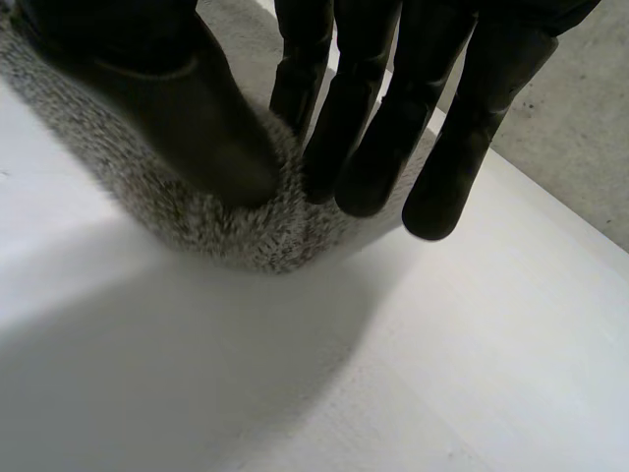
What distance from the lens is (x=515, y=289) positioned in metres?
0.25

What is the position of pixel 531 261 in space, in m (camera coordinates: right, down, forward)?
(0.172, 0.022, 0.301)

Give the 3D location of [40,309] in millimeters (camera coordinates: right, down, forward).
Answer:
(-69, 19, 97)

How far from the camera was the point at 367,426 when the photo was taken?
0.12 m

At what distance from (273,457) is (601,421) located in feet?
0.58

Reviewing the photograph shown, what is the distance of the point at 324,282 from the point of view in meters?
0.16

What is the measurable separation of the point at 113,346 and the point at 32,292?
0.082ft

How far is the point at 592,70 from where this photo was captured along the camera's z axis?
506mm

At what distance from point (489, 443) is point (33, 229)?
6.59 inches

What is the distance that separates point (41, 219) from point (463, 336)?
0.17 metres

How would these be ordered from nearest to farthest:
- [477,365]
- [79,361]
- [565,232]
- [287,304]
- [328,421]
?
[79,361], [328,421], [287,304], [477,365], [565,232]

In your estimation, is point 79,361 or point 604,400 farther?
point 604,400

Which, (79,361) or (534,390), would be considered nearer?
(79,361)

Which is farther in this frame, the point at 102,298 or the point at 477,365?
the point at 477,365

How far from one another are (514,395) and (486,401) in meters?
0.02

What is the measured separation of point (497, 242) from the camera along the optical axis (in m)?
0.29

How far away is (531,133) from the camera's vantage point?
0.56 meters

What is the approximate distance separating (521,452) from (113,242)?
0.538 feet

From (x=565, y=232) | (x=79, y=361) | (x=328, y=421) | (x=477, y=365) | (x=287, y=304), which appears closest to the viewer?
(x=79, y=361)

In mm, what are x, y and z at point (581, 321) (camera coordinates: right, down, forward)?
(185, 61, 263)

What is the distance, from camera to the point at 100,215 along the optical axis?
0.13 m

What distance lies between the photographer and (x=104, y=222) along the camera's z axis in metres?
0.12

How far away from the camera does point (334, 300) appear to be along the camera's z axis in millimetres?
153
